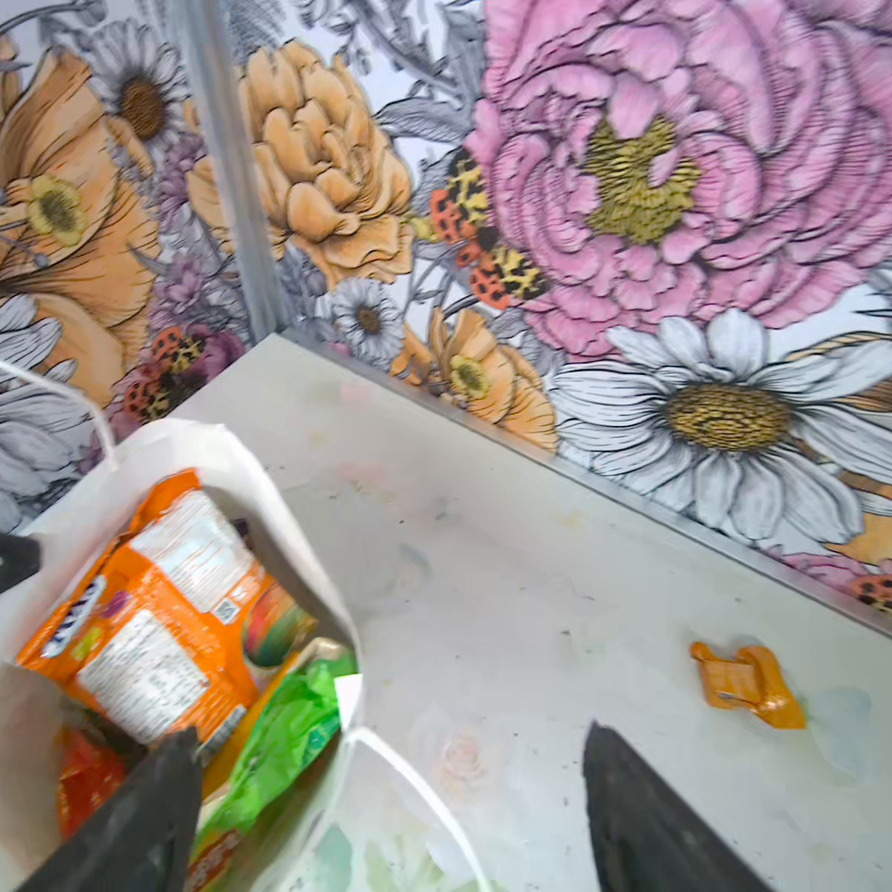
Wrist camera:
Q: Cutting a strip off one side of this photo to lose the orange packet @ [139, 645] but keep the green packet @ [297, 726], which side should I cut, right or left?
[A] left
[B] right
A: [A] left
Q: If a laser dot intended for the green packet @ [297, 726] fell on the orange packet @ [139, 645], would the dot be off to the left or right of where it should be?
[A] right
[B] left
A: [B] left
